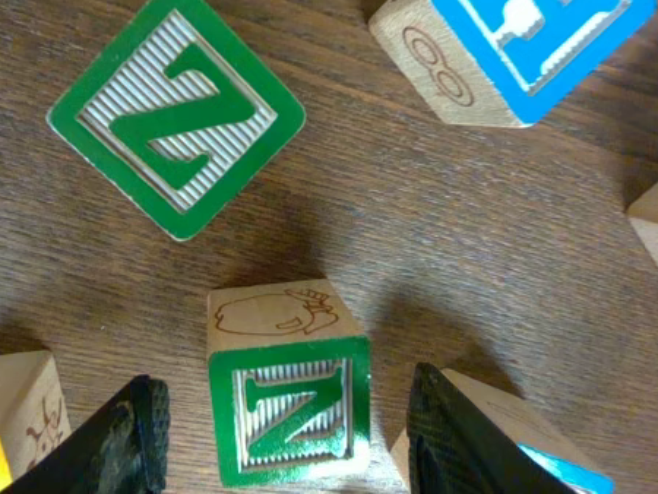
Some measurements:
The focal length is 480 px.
The gap between the jaw tips and the block at 288,357 is about 1.5 cm.
In the wrist camera image, pointing straight at the green-faced cube at 177,114 requires the gripper to move up.
The lateral offset of the green-faced cube at 177,114 from the gripper fingertips is 1.4 cm to the left.
The z-distance from the camera to the green-faced cube at 177,114 is 7.4 cm.
